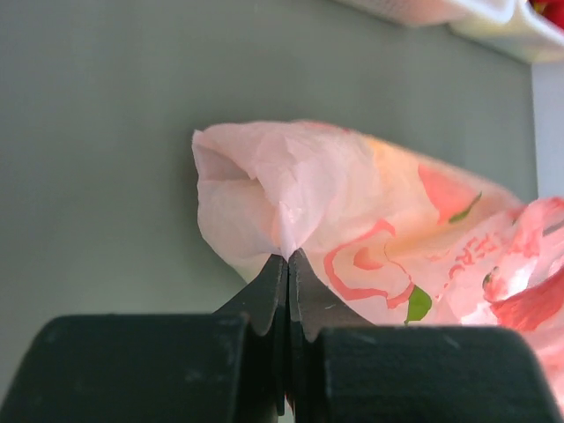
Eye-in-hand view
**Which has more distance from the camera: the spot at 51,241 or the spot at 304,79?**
spot at 304,79

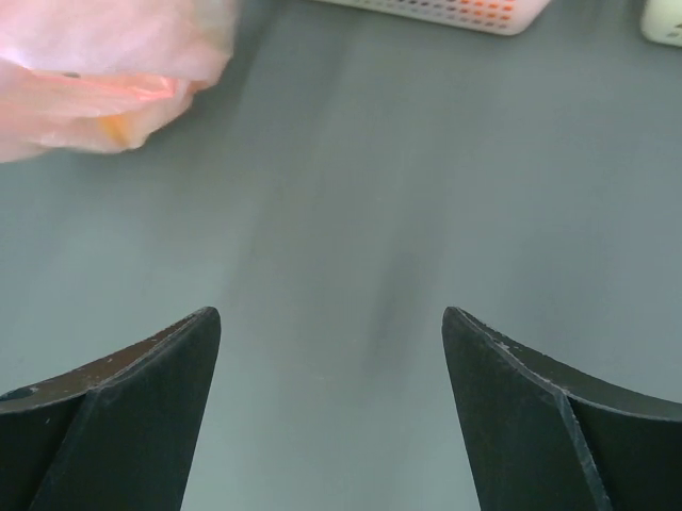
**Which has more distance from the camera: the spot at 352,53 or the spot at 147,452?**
spot at 352,53

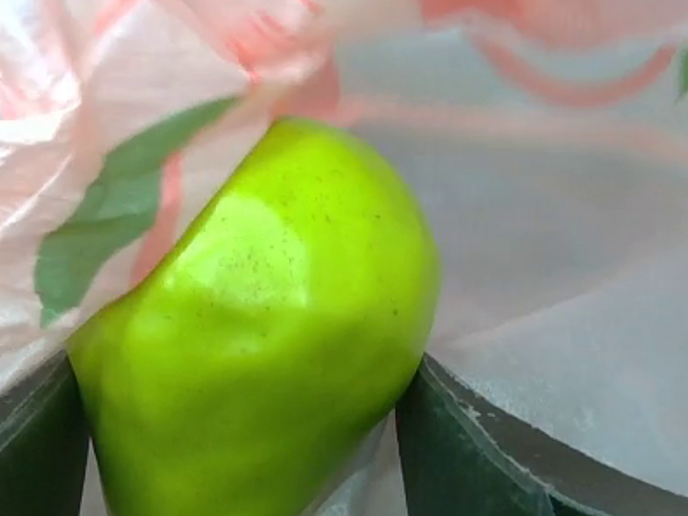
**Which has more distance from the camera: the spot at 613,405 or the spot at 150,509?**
spot at 613,405

